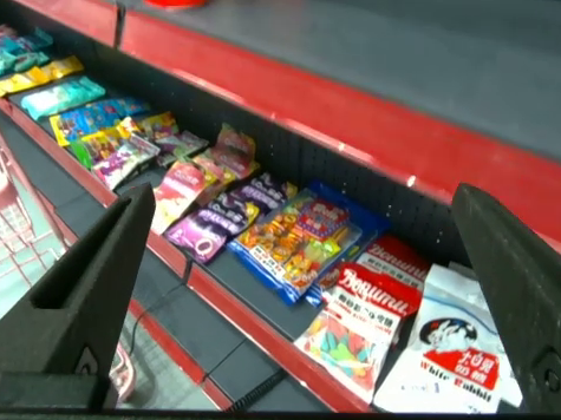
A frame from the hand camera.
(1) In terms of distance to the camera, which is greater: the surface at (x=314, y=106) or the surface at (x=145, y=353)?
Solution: The surface at (x=145, y=353)
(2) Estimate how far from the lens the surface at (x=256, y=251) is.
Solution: 647 millimeters
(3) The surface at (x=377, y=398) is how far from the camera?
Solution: 508 millimeters
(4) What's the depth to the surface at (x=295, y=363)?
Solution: 562 millimeters
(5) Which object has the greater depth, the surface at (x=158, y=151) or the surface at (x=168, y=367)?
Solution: The surface at (x=168, y=367)
